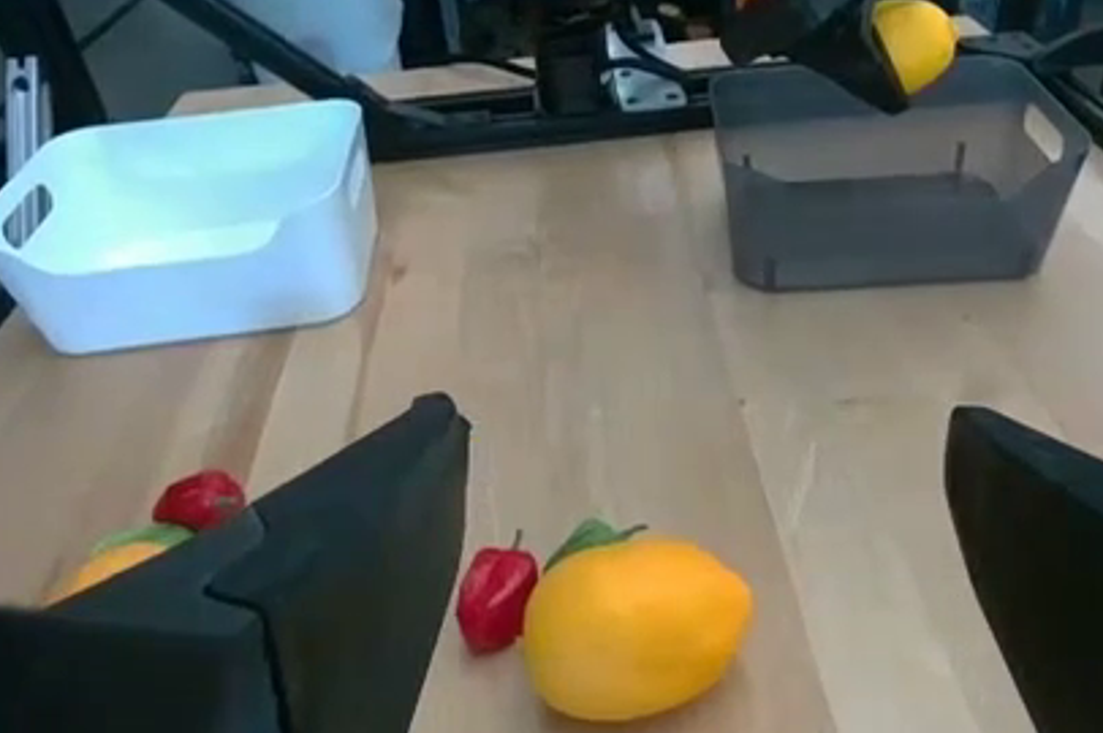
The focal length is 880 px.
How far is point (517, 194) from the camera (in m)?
0.62
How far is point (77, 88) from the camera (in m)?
0.61
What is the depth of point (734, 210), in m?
0.48
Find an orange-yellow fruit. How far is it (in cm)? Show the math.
Pixel: (634, 631)
Edges: (525, 629), (745, 629)
Apparent span = 745 − 525 = 220 px
Actual span ≈ 7.4 cm
Depth = focal length × actual span ÷ apparent span = 880 × 7.4 ÷ 220 = 29.6 cm
